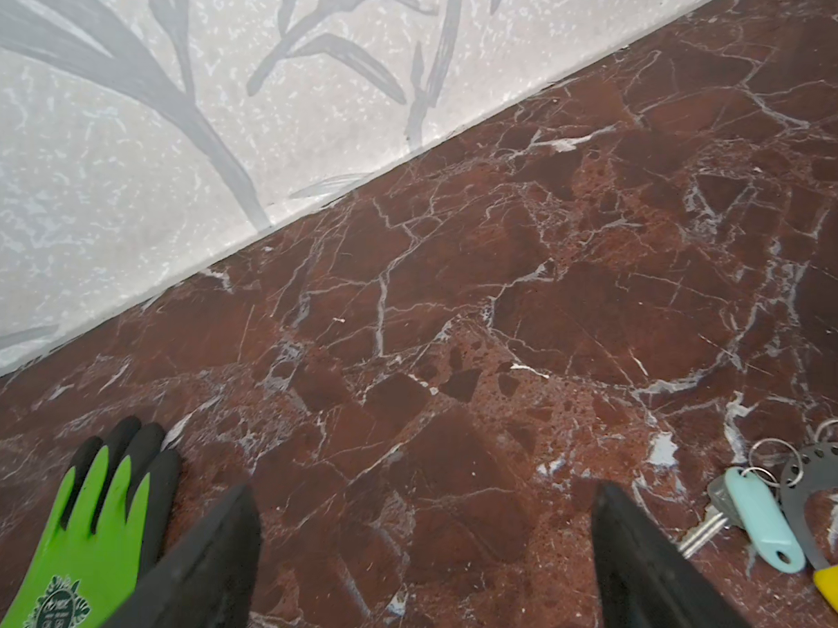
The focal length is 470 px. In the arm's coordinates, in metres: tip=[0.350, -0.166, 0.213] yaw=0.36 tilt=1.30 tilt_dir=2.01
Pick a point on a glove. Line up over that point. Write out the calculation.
Glove: at (78, 565)
Spot straight below the gripper: below the picture
Offset right in the picture ≈ -0.280 m
Offset up in the picture ≈ 0.057 m
Picture right, in the arm's axes = (cos(yaw), sin(yaw)) = (cos(0.36), sin(0.36)) = (0.936, 0.352)
Picture up, in the arm's axes = (-sin(yaw), cos(yaw)) = (-0.352, 0.936)
Move = offset right × picture right + offset up × picture up = -0.280 × (0.936, 0.352) + 0.057 × (-0.352, 0.936) = (-0.282, -0.045) m
Target = tip + move = (0.350, -0.166) + (-0.282, -0.045) = (0.068, -0.211) m
Length of the move = √((-0.282)² + (-0.045)²) = 0.286 m
Lined up already (within 0.02 m)? 0.286 ≥ 0.02, so no
